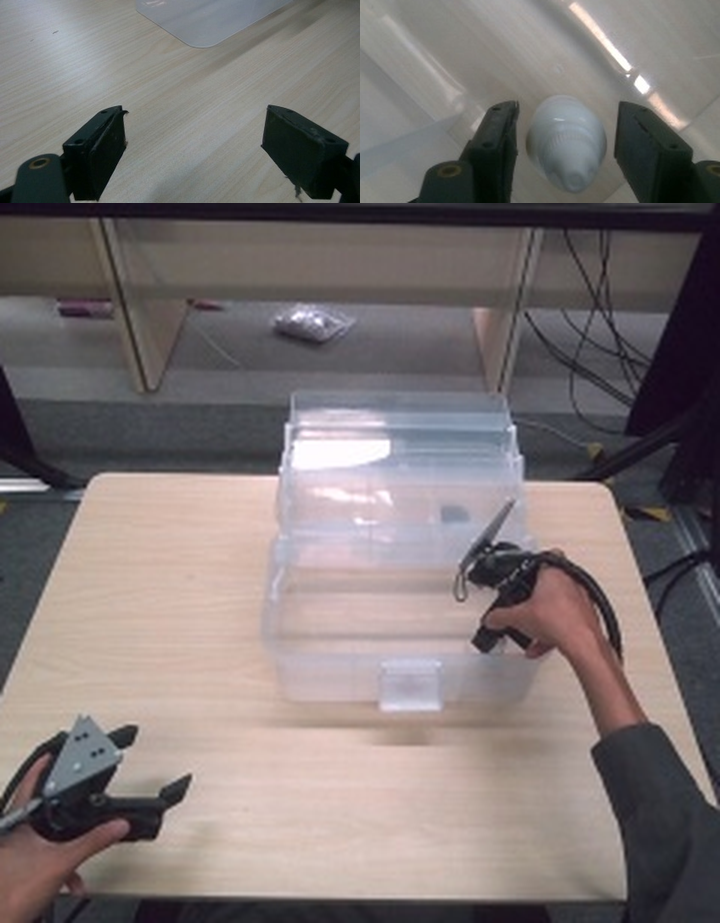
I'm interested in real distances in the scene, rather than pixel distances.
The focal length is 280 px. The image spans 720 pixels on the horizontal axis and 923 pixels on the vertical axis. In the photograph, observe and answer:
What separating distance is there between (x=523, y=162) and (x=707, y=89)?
11.0cm

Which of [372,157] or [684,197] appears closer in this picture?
[684,197]

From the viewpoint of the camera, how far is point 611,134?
15.7 centimetres

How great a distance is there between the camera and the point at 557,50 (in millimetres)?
152

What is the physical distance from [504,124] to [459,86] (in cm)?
7.7

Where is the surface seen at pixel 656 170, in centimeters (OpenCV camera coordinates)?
(3.0, 1.8, 7.2)

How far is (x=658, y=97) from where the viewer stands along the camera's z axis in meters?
0.154

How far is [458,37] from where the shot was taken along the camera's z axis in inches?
5.97

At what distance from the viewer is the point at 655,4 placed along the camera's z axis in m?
0.148

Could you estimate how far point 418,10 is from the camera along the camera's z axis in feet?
0.492

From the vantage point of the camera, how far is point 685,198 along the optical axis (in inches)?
2.71

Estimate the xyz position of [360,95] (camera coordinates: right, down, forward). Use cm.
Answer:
(-10.1, -0.3, 15.6)

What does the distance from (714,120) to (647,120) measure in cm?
9.3

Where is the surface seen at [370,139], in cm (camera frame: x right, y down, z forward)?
(-9.7, 2.2, 15.9)

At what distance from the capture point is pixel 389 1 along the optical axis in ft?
0.491

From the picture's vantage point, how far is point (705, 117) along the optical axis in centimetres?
15.5

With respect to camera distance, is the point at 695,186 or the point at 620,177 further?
the point at 620,177

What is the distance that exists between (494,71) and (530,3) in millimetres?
41

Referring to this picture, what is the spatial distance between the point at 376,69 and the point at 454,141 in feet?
0.192

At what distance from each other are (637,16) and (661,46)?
0.021m
